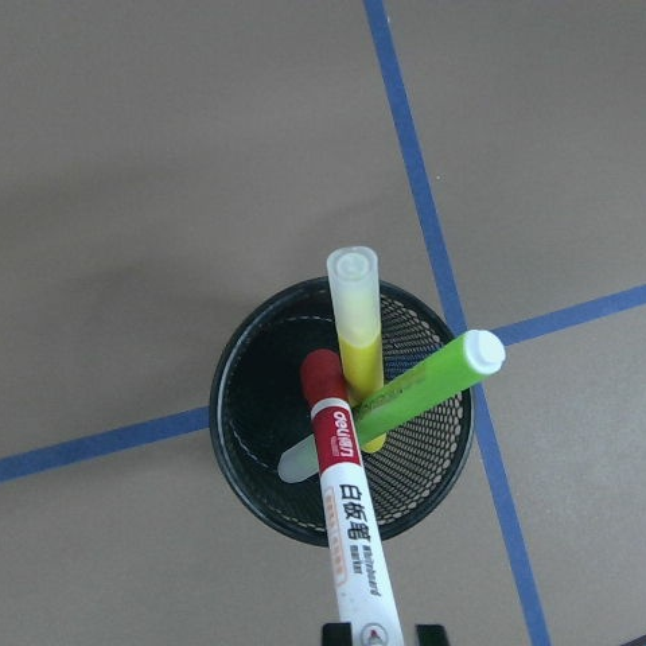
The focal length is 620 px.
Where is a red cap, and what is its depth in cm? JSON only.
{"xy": [322, 377], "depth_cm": 23.0}
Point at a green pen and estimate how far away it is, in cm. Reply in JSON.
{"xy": [471, 357], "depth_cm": 17.7}
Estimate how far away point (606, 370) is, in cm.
33.1
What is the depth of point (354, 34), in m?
0.317
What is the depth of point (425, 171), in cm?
31.9
